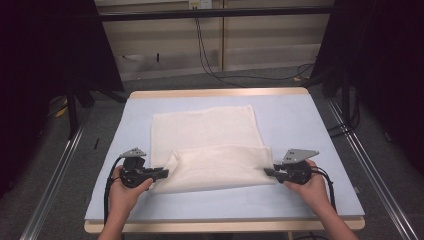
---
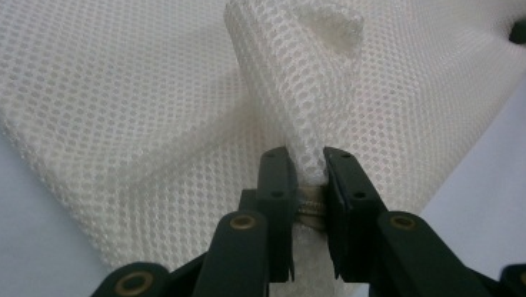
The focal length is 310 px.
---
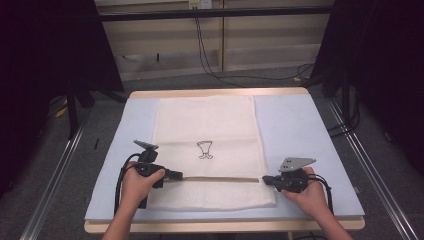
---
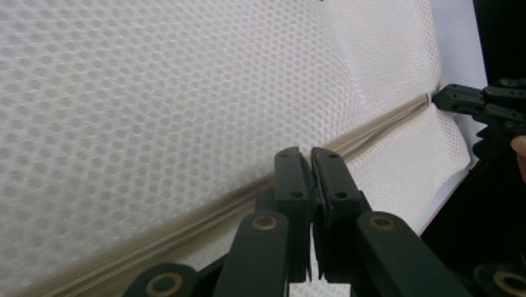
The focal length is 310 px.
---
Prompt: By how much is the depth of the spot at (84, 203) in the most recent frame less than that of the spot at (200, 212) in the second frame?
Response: 2.3 centimeters

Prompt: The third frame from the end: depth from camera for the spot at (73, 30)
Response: 16.3 centimeters

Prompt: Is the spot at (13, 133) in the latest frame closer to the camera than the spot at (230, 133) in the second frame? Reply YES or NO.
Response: YES

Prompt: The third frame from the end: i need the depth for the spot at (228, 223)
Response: 7.1 centimeters

